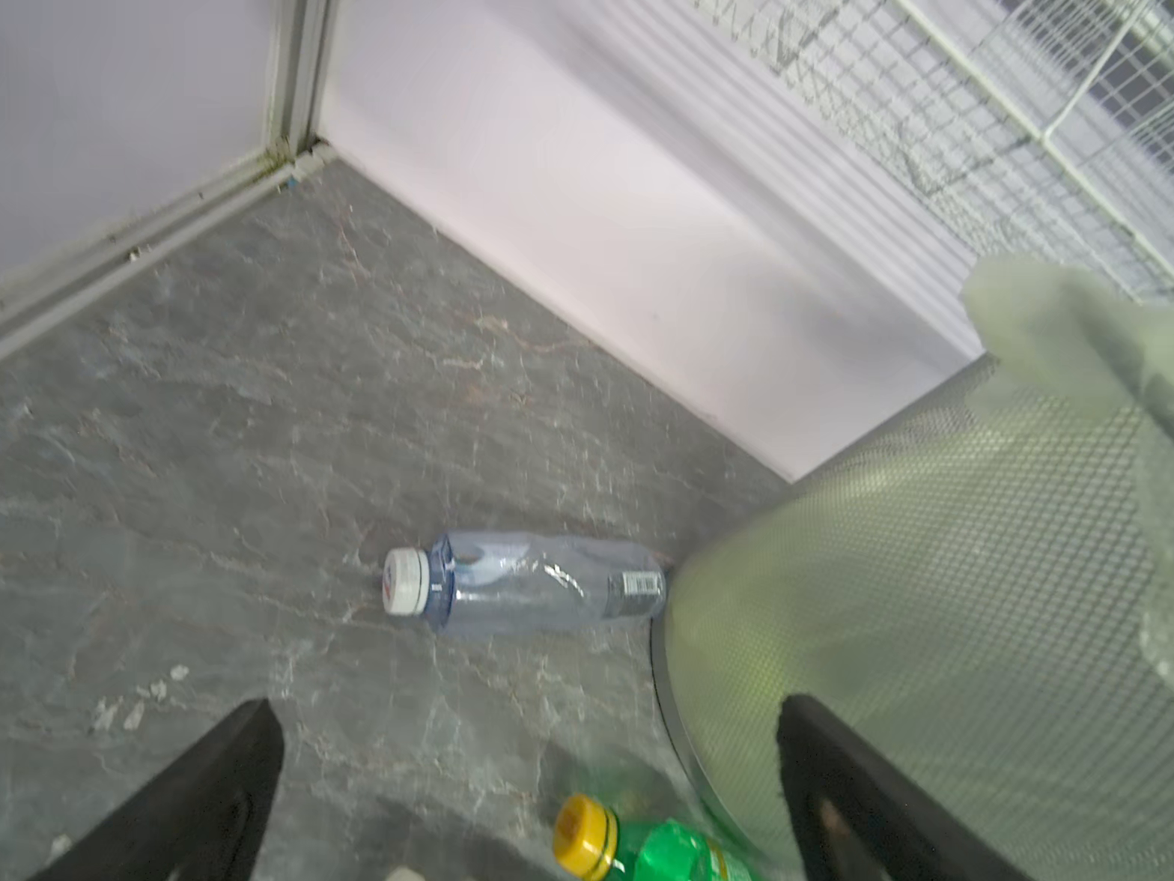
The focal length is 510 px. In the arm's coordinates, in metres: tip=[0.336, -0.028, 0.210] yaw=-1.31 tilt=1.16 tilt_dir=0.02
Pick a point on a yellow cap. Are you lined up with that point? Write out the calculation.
Yellow cap: at (585, 831)
Spot straight below the gripper: (308, 803)
Gap right in the image: about 0.123 m
Gap up in the image: about -0.011 m
Image right, in the arm's axes = (cos(yaw), sin(yaw)) = (cos(-1.31), sin(-1.31)) = (0.258, -0.966)
Image up, in the arm's axes = (-sin(yaw), cos(yaw)) = (0.966, 0.258)
Move = gap right * image right + gap up * image up = 0.123 * (0.258, -0.966) + (-0.011) * (0.966, 0.258) = (0.021, -0.122) m
Goal = tip + move = (0.336, -0.028) + (0.021, -0.122) = (0.357, -0.150) m
Length of the move = sqrt(0.021^2 + (-0.122)^2) = 0.124 m
Lined up (within 0.02 m)? 0.124 >= 0.02, so no
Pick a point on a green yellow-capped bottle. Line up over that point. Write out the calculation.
Green yellow-capped bottle: at (645, 859)
Spot straight below the gripper: (308, 803)
Gap right in the image: about 0.157 m
Gap up in the image: about -0.022 m
Image right, in the arm's axes = (cos(yaw), sin(yaw)) = (cos(-1.31), sin(-1.31)) = (0.258, -0.966)
Image up, in the arm's axes = (-sin(yaw), cos(yaw)) = (0.966, 0.258)
Move = gap right * image right + gap up * image up = 0.157 * (0.258, -0.966) + (-0.022) * (0.966, 0.258) = (0.019, -0.157) m
Goal = tip + move = (0.336, -0.028) + (0.019, -0.157) = (0.355, -0.185) m
Length of the move = sqrt(0.019^2 + (-0.157)^2) = 0.158 m
Lined up already (within 0.02 m)? 0.158 >= 0.02, so no
